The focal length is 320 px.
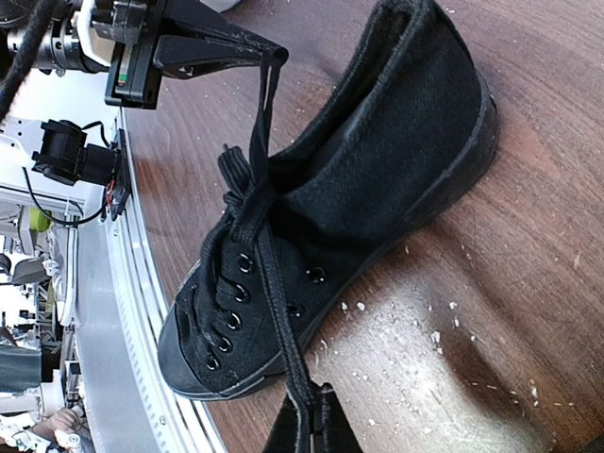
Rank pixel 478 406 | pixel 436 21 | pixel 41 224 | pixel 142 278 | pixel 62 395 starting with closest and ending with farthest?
pixel 436 21
pixel 478 406
pixel 142 278
pixel 62 395
pixel 41 224

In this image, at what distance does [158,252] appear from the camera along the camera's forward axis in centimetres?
31.4

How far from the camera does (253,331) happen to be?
0.452 feet

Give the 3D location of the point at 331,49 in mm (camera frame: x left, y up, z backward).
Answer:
(-17, 117, -192)

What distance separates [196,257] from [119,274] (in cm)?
21.8

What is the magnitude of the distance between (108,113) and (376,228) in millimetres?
715

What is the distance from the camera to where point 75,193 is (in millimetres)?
662

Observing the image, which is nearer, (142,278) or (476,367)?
(476,367)

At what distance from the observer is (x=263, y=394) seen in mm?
183

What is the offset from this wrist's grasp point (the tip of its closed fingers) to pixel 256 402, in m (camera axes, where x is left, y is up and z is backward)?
(0.035, -0.062, -0.094)

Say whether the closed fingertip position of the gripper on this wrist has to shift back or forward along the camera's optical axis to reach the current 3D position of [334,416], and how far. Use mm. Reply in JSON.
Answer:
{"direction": "back", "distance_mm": 22}

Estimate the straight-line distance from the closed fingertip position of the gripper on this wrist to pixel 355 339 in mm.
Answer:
62

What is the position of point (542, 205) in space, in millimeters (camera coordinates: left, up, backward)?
(-93, 8, -103)

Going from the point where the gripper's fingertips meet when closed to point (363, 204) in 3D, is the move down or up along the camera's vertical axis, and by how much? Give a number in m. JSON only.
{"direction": "up", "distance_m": 0.061}

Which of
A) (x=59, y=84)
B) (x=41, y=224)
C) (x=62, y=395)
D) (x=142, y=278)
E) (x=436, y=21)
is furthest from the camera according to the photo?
(x=41, y=224)

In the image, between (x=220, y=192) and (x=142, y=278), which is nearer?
(x=220, y=192)

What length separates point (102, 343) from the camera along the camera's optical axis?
0.43 metres

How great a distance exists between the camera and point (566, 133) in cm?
9.7

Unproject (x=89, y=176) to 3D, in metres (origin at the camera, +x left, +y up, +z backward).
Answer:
(0.344, 0.075, -0.423)

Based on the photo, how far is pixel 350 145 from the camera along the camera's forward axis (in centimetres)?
9.6

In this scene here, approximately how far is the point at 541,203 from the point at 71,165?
52.8cm

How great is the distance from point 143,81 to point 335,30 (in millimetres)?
130

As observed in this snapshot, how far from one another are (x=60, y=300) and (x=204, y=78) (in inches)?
25.64

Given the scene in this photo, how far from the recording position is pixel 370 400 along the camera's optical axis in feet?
0.45

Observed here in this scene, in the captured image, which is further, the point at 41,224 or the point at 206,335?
the point at 41,224

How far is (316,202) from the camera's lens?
0.11 metres

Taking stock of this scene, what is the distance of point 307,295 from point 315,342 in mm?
53
